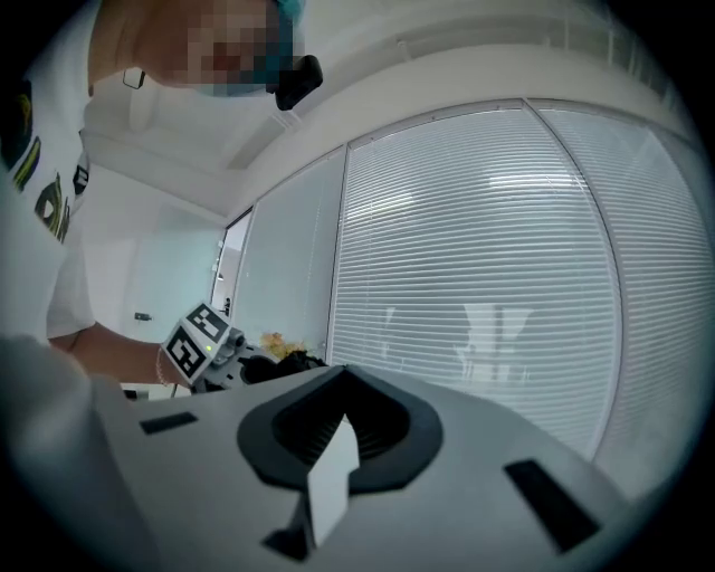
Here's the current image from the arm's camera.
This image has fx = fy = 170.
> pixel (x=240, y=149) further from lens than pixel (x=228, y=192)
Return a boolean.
False
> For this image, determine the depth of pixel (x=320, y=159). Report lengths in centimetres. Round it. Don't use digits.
One hundred six centimetres.
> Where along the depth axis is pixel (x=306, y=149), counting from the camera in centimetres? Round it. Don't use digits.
One hundred nineteen centimetres.
